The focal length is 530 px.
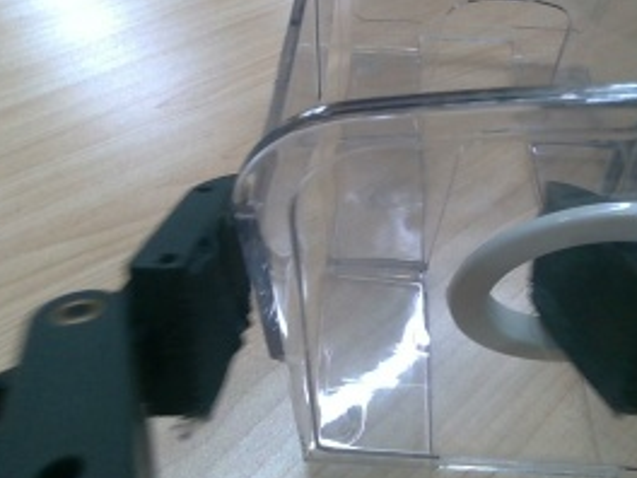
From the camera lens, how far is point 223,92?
0.288m

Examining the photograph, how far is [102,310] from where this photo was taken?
7.6 cm

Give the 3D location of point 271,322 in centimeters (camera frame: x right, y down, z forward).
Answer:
(-0.9, 1.6, 10.0)

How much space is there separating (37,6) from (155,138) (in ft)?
0.525

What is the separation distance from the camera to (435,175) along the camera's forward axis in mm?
81

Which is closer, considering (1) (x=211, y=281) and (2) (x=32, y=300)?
(1) (x=211, y=281)

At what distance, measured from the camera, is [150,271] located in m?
0.078

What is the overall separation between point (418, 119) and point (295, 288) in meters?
0.039

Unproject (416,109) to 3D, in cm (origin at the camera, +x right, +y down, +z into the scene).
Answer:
(1.4, -1.9, 7.4)

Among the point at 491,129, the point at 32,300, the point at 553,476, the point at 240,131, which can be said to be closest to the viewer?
the point at 491,129

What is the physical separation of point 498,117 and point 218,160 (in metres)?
0.200

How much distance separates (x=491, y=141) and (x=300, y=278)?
0.041 m

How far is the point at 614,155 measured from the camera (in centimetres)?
7.3

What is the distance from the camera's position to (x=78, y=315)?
76 mm

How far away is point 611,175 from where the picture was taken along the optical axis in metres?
0.076

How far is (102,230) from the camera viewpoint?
0.762ft

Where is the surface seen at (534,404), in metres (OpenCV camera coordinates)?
(0.076, 0.058, 0.179)

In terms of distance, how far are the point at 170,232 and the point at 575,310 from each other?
0.067m

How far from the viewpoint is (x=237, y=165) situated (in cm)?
25.5

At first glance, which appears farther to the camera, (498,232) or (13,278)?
(13,278)

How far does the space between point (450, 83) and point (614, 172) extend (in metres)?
0.219

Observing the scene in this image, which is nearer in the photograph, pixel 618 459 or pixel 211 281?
pixel 211 281

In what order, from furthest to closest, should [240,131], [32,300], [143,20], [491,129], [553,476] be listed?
[143,20], [240,131], [32,300], [553,476], [491,129]
